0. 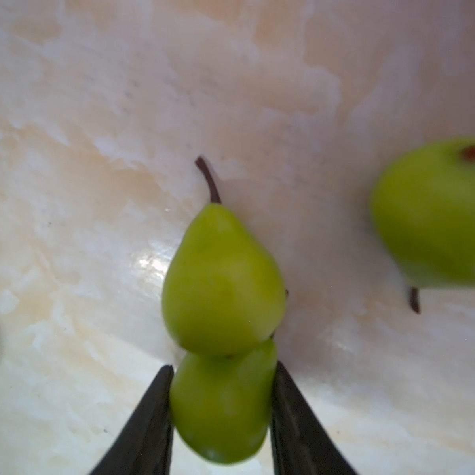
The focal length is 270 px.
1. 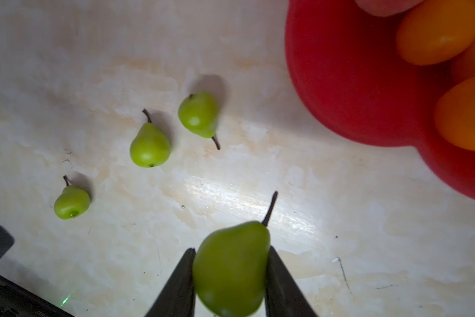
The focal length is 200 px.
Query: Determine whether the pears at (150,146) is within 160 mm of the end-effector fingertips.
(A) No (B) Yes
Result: (B) Yes
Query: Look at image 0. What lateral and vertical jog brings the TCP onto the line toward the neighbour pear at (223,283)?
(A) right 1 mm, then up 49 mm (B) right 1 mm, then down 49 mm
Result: (A) right 1 mm, then up 49 mm
